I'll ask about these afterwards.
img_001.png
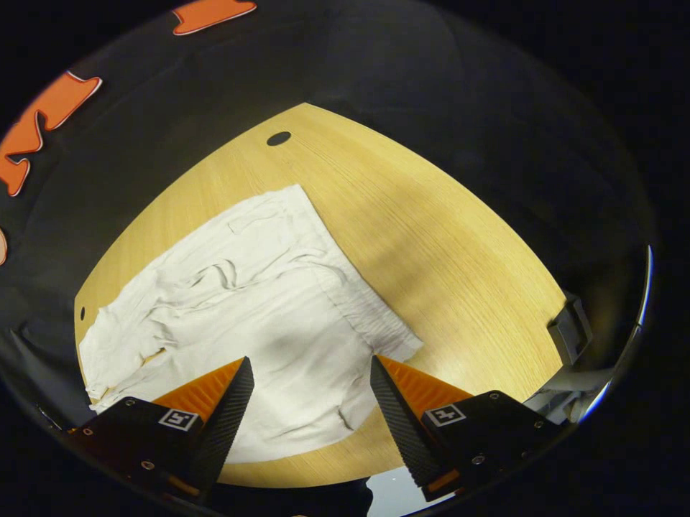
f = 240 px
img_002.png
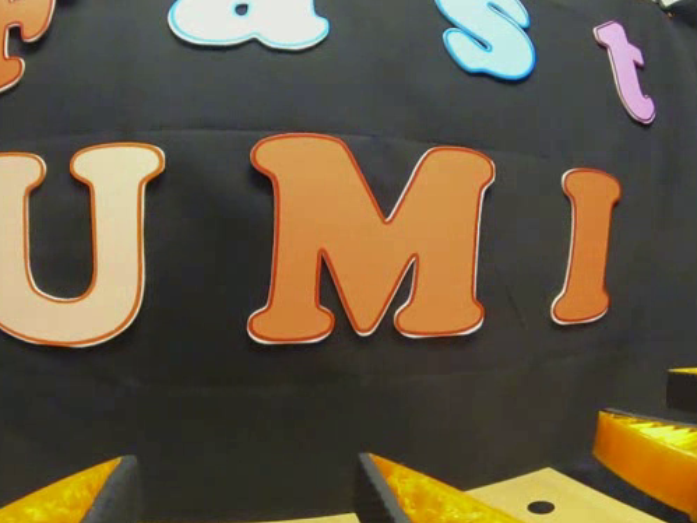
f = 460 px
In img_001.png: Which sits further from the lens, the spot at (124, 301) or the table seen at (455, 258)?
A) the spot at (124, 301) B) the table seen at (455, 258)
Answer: A)
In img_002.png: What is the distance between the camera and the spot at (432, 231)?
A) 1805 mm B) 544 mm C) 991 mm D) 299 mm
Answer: B)
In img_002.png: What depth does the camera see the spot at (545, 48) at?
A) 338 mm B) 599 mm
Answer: B)
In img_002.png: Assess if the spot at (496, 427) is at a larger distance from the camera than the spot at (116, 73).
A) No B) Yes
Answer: B)
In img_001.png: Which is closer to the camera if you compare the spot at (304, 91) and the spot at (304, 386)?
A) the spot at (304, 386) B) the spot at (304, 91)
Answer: A)
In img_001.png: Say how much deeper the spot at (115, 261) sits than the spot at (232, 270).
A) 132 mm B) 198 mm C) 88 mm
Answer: C)
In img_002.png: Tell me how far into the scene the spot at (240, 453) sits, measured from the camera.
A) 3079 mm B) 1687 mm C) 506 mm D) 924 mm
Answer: C)
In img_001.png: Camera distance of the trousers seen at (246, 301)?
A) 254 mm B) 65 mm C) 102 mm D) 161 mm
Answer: A)
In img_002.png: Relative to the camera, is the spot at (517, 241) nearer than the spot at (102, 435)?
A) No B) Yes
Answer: A)
